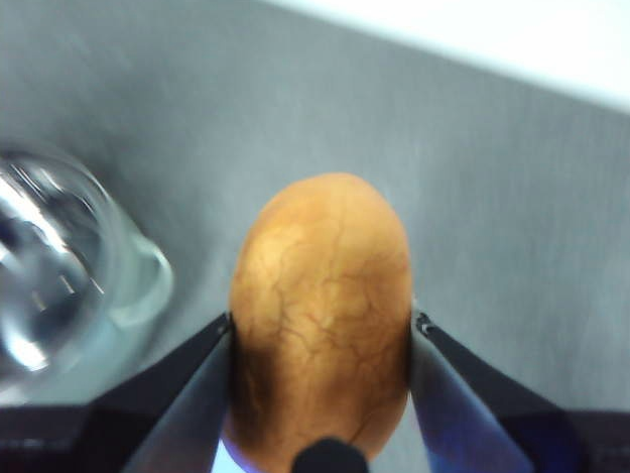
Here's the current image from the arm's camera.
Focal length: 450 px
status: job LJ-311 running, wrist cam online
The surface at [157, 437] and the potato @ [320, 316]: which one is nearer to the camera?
surface at [157, 437]
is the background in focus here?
No, the background is blurry, including the clear object on the left.
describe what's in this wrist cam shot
A brownish-orange, potato-like object with a cracked-looking surface sits between dark gripper fingers over a grey surface, with a blurry clear glass-like object with a handle at left and a white area at the top right.
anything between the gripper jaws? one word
Potato
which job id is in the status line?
Job LJ-311
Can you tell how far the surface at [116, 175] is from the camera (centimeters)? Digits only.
54.4
